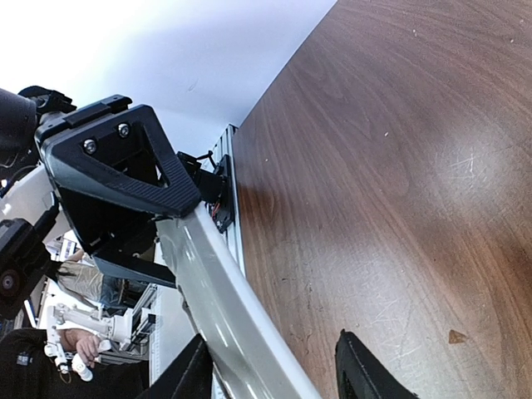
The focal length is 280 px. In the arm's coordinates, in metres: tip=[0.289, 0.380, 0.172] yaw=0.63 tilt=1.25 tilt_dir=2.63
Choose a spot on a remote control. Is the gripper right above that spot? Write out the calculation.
Remote control: pixel (225, 316)
Spot straight below the gripper: (438, 341)
Error right in the image: about 0.007 m, ignoring height (the point only appears left of the landing spot because of the viewpoint)
Error up in the image: about 0.008 m
Image right, in the arm's axes = (cos(yaw), sin(yaw)) = (cos(0.63), sin(0.63)) = (0.808, 0.589)
Image up, in the arm's axes = (-sin(yaw), cos(yaw)) = (-0.589, 0.808)
Move = error right * image right + error up * image up = 0.007 * (0.808, 0.589) + 0.008 * (-0.589, 0.808) = (0.001, 0.011) m
New position = tip + move = (0.289, 0.380) + (0.001, 0.011) = (0.290, 0.391) m
Length of the move = sqrt(0.001^2 + 0.011^2) = 0.011 m
Lined up (within 0.02 m)? 0.011 < 0.02, so yes
